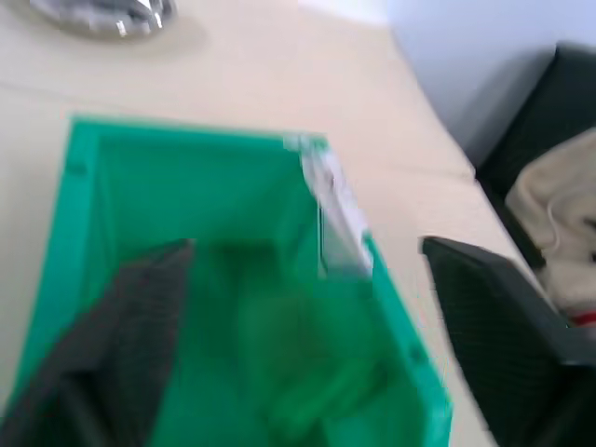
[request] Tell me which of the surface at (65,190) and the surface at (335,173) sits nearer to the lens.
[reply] surface at (65,190)
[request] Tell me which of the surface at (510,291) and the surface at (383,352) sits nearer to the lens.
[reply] surface at (510,291)
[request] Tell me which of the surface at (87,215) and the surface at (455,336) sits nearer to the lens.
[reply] surface at (455,336)
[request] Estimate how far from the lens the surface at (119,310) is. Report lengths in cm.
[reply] 6.2
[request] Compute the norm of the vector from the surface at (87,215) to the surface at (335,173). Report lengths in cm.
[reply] 10.9
